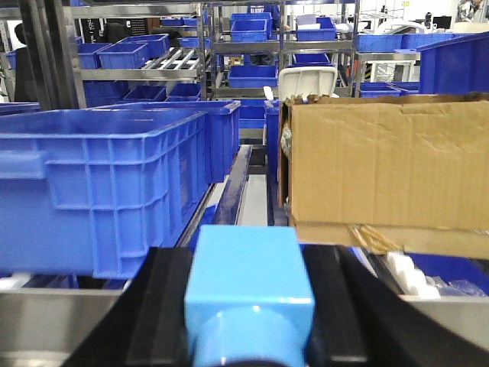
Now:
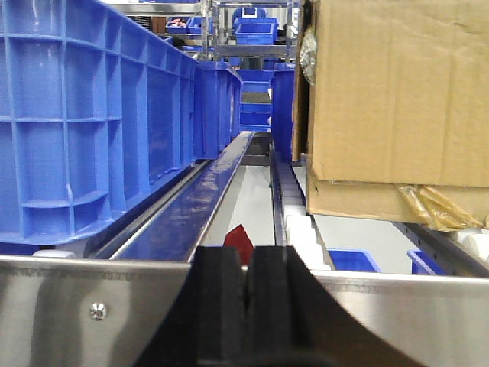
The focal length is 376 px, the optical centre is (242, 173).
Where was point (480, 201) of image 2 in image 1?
[399, 233]
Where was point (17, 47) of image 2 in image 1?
[116, 168]
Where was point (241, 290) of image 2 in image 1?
on the gripper
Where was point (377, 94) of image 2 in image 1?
[331, 167]
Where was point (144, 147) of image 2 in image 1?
[178, 199]
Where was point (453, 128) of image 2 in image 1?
[380, 188]
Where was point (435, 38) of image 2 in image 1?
[366, 132]
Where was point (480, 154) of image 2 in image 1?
[397, 204]
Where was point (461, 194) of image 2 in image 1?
[387, 229]
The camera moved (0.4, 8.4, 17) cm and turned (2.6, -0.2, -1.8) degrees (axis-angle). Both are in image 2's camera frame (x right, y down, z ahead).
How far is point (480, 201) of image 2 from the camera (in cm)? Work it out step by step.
In image 1: (399, 233)
Lens distortion: small
Corrected for the turn = (399, 233) rotated by (-2.6, 0.2, 1.8) degrees = (400, 256)
Shift in x = 400 − 480 = -80 px
Pixels from centre = 400 − 242 = 158 px
Depth = (focal length × move right − pixels from centre × move ahead) ÷ shift = (376 × 0.4 − 158 × 17) ÷ (-80) = (150.4 − 2686) ÷ (-80) = -2535.6 ÷ (-80) = 31.7 cm
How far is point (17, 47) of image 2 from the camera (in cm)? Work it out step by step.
In image 1: (116, 168)
Lens distortion: small
Corrected for the turn = (116, 168) rotated by (-2.6, 0.2, 1.8) degrees = (117, 181)
Shift in y = 181 − 47 = 134 px
Pixels from centre = 181 − 173 = 8 px
Depth = (focal length × move down − pixels from centre × move ahead) ÷ shift = (376 × 8.4 − 8 × 17) ÷ 134 = (3158.4 − 136) ÷ 134 = 3022.4 ÷ 134 = 22.6 cm
